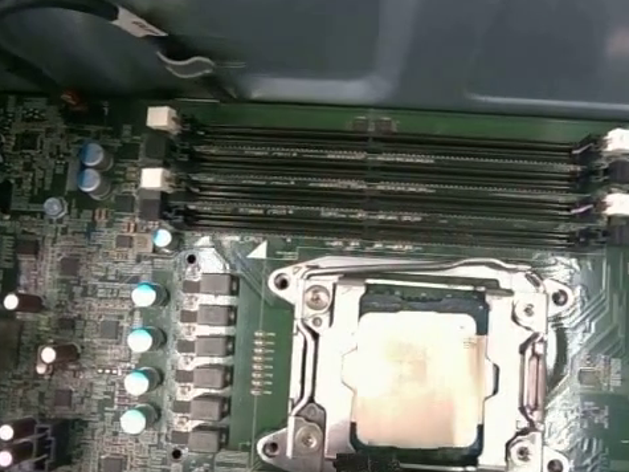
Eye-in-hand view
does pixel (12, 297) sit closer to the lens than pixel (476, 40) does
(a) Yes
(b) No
b
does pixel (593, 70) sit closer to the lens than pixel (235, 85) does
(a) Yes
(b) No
a
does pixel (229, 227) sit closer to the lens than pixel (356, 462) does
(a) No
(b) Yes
a
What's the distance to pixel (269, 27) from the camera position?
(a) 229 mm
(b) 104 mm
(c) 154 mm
c
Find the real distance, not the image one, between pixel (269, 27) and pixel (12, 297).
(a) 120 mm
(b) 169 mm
a
